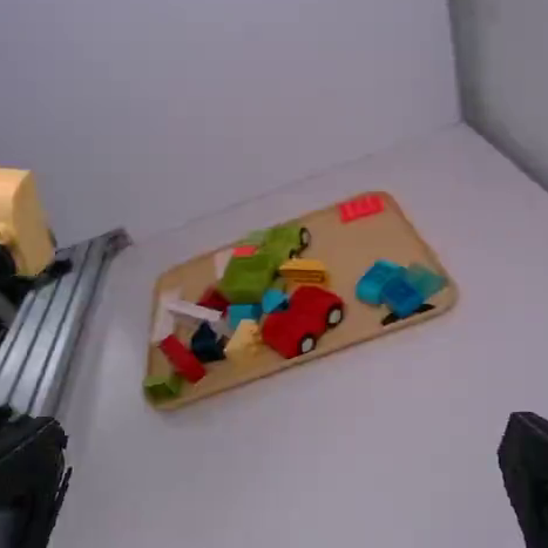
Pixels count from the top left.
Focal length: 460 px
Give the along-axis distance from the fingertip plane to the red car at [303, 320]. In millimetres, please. 372 millimetres ahead.
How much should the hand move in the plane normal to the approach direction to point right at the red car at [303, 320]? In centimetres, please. The gripper should go 2.1 centimetres right and 20.3 centimetres down.
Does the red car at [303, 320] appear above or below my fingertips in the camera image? In the camera image, the red car at [303, 320] is above the fingertips.
